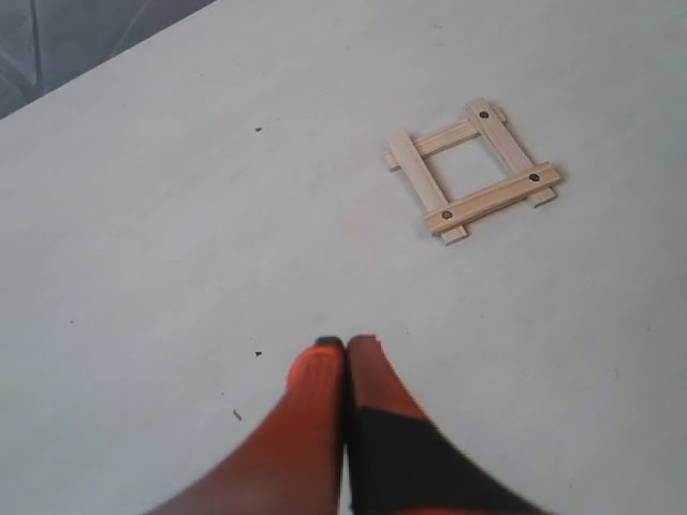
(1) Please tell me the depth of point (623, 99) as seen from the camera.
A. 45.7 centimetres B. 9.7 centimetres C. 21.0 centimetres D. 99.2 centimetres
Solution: A
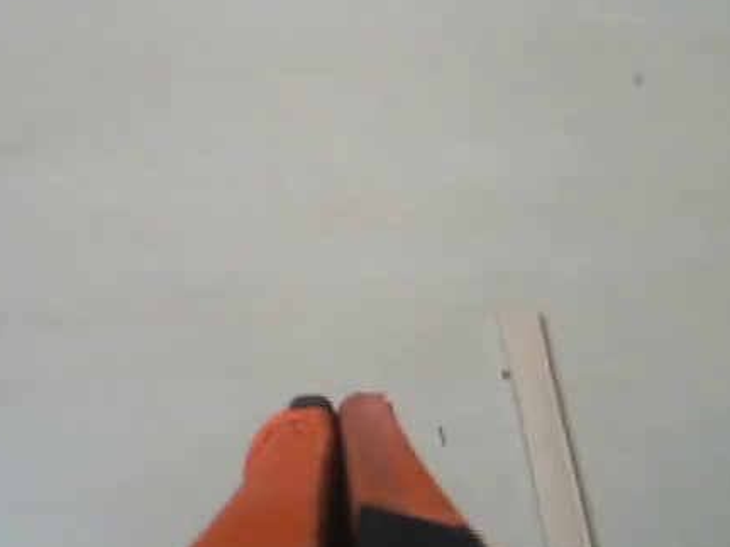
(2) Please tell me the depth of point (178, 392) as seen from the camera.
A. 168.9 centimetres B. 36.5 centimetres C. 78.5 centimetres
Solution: B
